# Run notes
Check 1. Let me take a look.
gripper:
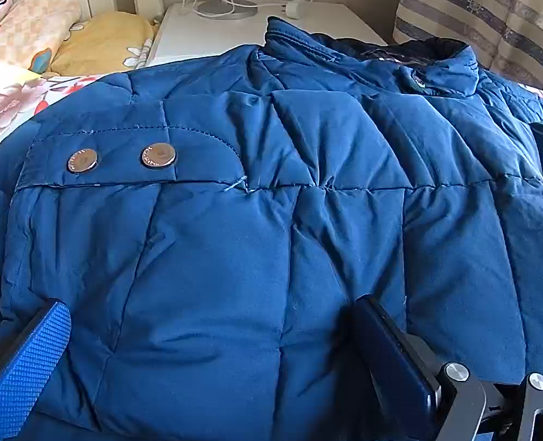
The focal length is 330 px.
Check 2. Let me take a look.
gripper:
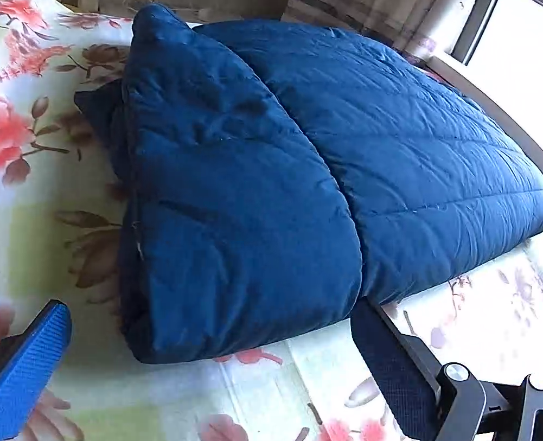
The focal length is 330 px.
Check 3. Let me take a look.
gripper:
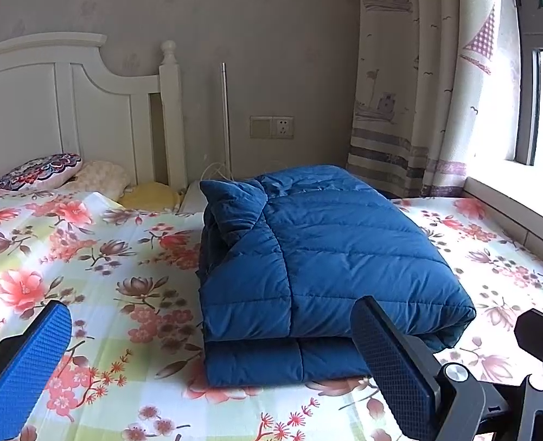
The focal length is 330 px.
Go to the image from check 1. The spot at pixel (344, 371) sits 4 inches from the camera.
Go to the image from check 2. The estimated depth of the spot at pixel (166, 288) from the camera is 4 inches.
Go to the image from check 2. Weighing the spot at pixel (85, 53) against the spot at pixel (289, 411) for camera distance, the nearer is the spot at pixel (289, 411).
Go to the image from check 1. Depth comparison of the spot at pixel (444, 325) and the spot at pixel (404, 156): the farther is the spot at pixel (404, 156).
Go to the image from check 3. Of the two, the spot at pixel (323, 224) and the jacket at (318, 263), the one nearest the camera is the jacket at (318, 263).
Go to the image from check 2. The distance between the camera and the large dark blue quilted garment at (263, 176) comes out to 5 inches.
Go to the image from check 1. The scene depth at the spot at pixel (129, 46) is 23 inches.
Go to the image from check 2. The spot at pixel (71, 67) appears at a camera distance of 10 inches.
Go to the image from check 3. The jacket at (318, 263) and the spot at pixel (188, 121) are 43 inches apart.
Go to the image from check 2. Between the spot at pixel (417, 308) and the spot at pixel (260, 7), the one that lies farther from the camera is the spot at pixel (260, 7).
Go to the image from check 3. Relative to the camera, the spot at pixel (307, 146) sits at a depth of 52 inches.
